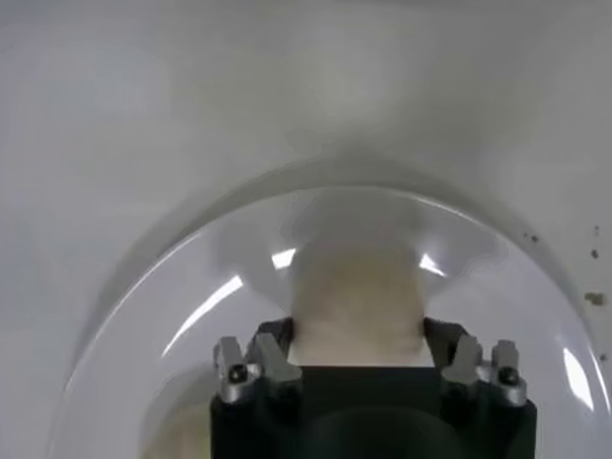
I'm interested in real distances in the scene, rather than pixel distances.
The distance separating the point at (165, 126) and the point at (585, 238) is roughly 10.9 in.
Straight-line distance, the point at (5, 72) to the point at (607, 74): 14.9 in.
The point at (420, 106) lies at roughly 10.0 in from the camera.
